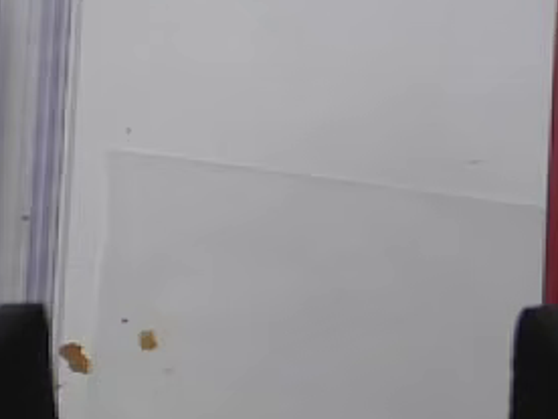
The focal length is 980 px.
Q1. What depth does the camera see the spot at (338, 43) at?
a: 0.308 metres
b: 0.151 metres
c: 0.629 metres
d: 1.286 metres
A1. a: 0.308 metres

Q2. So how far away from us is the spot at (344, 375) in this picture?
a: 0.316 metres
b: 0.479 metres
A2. a: 0.316 metres

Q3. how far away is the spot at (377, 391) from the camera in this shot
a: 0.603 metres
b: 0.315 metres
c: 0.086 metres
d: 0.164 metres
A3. b: 0.315 metres

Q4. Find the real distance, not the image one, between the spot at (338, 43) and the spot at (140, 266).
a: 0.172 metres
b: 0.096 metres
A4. b: 0.096 metres

